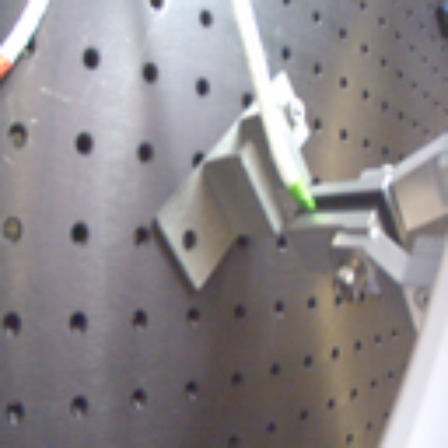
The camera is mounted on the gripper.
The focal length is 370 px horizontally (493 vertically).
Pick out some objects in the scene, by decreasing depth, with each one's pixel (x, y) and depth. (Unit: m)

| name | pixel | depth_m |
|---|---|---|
| silver metal screw | [295, 110] | 0.182 |
| gray metal bracket | [232, 194] | 0.151 |

